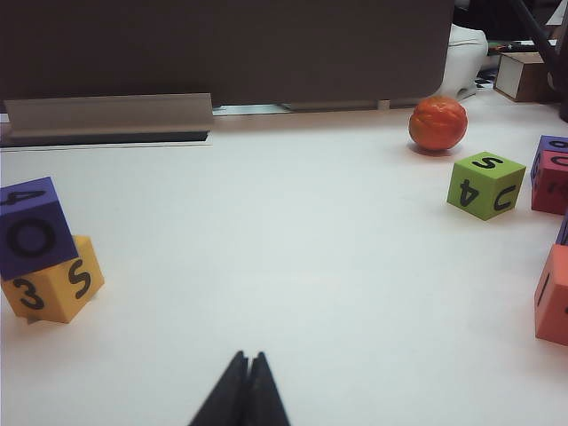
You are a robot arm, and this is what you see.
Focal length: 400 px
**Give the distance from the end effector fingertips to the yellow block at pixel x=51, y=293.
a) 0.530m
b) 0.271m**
b

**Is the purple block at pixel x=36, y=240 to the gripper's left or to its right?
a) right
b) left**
b

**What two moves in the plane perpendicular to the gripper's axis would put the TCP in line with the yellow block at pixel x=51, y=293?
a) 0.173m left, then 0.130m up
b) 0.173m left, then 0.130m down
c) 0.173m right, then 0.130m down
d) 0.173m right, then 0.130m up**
b

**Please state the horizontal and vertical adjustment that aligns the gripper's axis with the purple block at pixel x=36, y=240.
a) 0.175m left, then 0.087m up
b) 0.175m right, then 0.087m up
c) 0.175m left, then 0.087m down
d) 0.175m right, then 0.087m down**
c

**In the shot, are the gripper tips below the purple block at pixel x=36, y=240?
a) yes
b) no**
a

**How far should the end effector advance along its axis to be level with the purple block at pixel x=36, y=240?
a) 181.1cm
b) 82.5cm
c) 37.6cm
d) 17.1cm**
d

